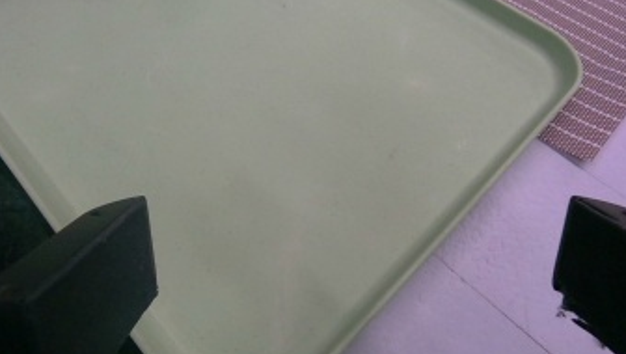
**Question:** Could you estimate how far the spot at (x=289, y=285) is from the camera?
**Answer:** Close to 0.172 m.

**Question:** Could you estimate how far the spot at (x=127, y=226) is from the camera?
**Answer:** Close to 0.079 m.

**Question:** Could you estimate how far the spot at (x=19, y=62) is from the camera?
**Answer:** Close to 0.233 m.

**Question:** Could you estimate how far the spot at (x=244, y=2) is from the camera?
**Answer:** Close to 0.261 m.

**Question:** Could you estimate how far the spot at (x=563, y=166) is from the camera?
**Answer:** Close to 0.206 m.

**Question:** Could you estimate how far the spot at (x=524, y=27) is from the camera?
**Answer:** Close to 0.242 m.

